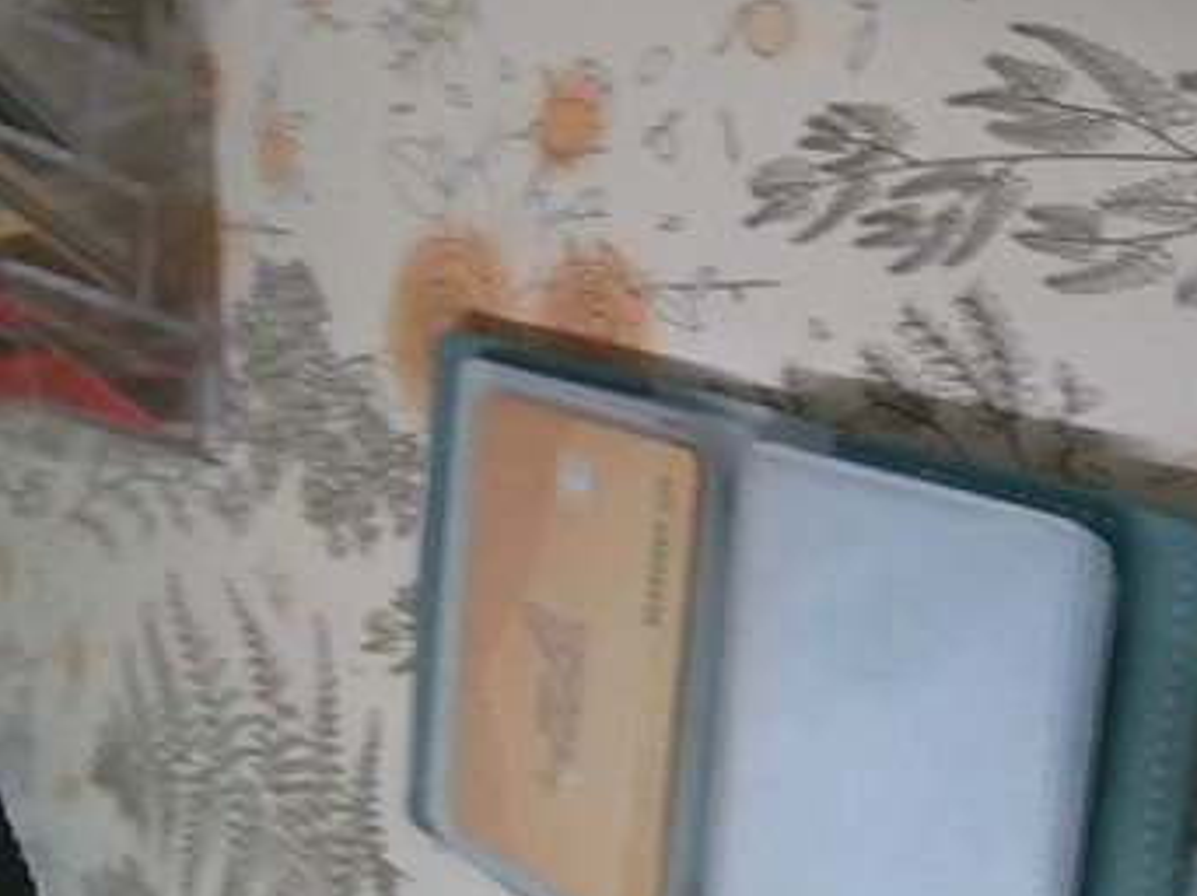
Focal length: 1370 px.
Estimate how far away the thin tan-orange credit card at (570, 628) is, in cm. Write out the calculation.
Real span ~ 8.6 cm
Edge pixels: (552, 891), (586, 416)
Span in the image = sqrt((586 - 552)**2 + (891 - 416)**2) = 476 px
Distance from the camera = focal length * real span / span in the image = 1370 * 8.6 / 476 = 24.8 cm
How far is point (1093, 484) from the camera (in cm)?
18.1
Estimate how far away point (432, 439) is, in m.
0.271
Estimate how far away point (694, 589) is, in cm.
21.9
